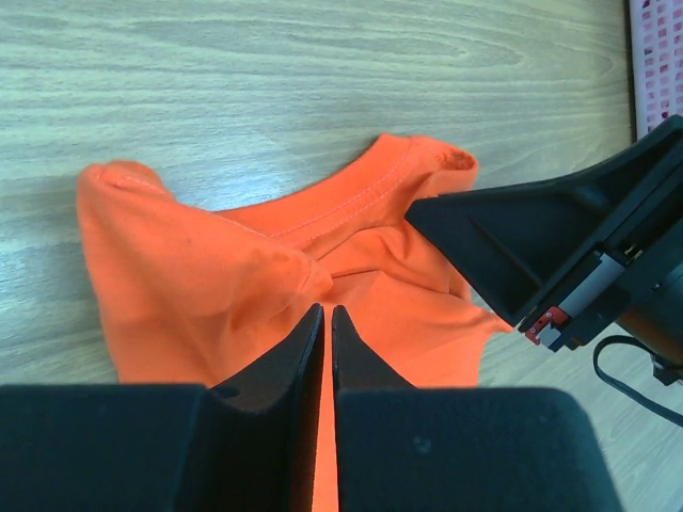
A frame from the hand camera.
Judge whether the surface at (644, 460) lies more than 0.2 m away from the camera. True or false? true
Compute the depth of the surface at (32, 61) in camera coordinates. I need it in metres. 0.157
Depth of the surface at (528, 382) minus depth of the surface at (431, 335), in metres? 0.093
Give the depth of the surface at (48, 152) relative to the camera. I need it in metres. 0.161
